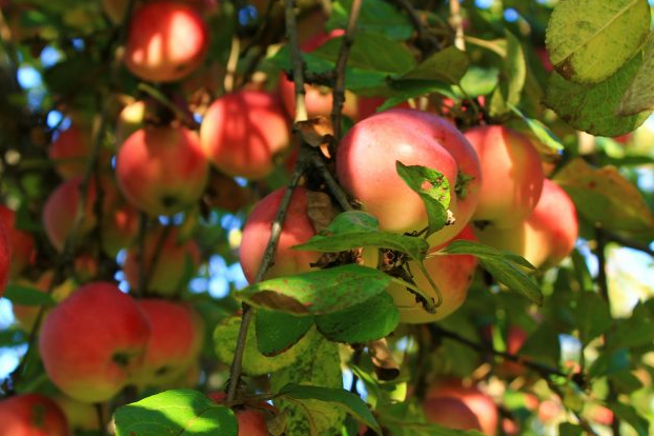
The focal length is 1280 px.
**Compute the depth of the green leaf near (x=317, y=290) in camera coordinates. (Unit: inches)**
That's 21.3 in.

**Is the spot at pixel (x=117, y=347) located more distant from the camera compared to the ripe red apple near (x=410, y=150)? (Y/N)**
Y

**Judging from the image, how far is the green leaf near (x=317, y=290) from the ripe red apple near (x=410, y=150)? (Unit: inches)**
Around 4.8 in, point to point.

**Which is nearer in depth, the spot at pixel (x=638, y=6) or the spot at pixel (x=371, y=76)?**
The spot at pixel (x=638, y=6) is closest.

**Estimate the distance between the camera and the spot at pixel (x=367, y=80). (Unit: inches)**
It's roughly 29.7 in from the lens.

**Please give distance of the spot at pixel (x=117, y=347) from the spot at pixel (x=638, y=6). (Unit: inches)**
I get 16.4 in.

